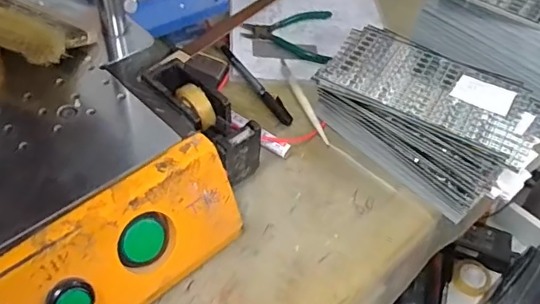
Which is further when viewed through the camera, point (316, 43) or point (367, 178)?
point (316, 43)

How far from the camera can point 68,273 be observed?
0.352 meters

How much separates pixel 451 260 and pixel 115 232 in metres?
0.500

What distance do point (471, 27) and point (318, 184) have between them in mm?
251

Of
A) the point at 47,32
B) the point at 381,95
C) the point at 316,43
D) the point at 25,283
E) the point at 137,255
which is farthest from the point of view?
the point at 316,43

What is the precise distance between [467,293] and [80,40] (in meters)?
0.564

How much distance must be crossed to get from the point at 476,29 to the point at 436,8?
0.171 ft

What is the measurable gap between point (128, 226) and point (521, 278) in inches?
17.54

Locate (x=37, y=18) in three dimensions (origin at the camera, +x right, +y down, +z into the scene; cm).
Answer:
(-21.1, -12.1, 45.2)

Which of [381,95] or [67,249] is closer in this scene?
[67,249]

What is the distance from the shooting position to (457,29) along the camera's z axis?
569mm

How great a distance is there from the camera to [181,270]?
418mm

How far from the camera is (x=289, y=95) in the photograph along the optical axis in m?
0.582

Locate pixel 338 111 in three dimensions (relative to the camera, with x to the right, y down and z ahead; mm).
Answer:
(74, -44, 539)

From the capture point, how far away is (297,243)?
45.5 cm

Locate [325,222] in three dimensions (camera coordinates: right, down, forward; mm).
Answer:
(53, 67, 475)

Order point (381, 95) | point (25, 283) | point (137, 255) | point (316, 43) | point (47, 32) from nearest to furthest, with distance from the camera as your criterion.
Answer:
point (25, 283) → point (137, 255) → point (47, 32) → point (381, 95) → point (316, 43)

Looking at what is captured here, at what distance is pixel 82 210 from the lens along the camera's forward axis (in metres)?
0.358

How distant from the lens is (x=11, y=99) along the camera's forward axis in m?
0.474

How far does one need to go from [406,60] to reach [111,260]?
1.195ft

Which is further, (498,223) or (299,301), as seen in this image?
(498,223)

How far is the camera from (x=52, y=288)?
345 millimetres

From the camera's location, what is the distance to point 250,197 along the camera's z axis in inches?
19.21
